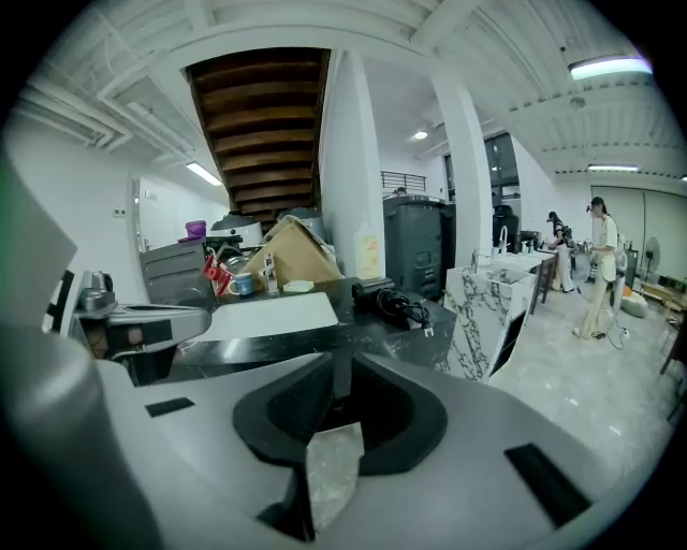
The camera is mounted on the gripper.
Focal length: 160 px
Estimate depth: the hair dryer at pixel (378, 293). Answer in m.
0.450 meters

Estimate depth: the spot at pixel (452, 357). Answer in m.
0.963 meters

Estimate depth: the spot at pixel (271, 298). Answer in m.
0.627 meters

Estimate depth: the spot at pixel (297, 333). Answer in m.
0.360 meters

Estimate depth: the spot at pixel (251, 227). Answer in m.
1.496 meters

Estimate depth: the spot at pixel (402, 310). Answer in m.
0.367 meters

